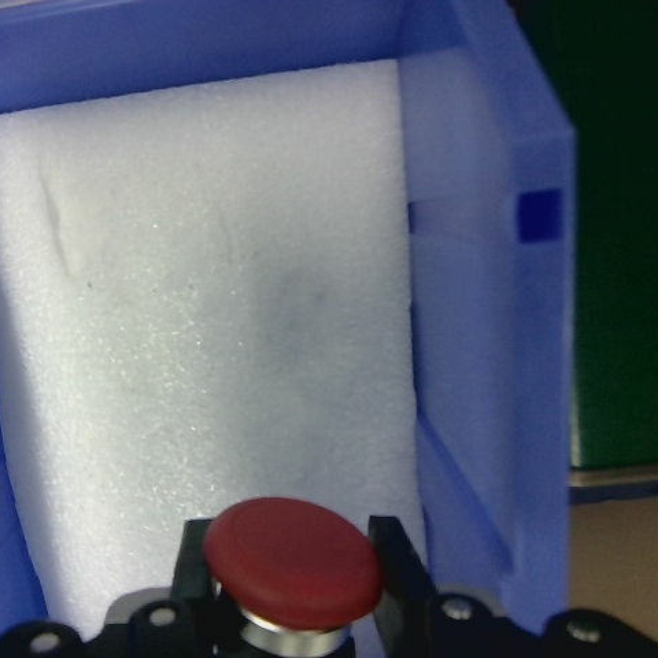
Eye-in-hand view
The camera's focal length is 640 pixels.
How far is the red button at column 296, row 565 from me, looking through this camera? 5.2 in, roughly.
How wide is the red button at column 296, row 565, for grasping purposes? Around 1.5 in, I'd say.
